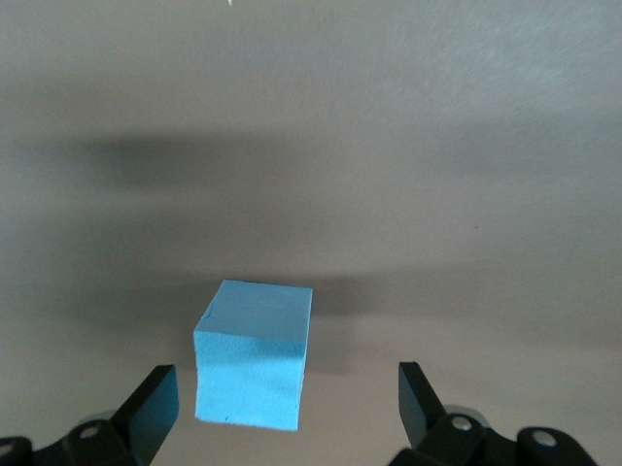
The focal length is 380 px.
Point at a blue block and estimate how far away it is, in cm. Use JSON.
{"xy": [251, 334], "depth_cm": 18.9}
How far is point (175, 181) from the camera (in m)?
0.23
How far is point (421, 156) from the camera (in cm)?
21.7
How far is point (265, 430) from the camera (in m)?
0.29
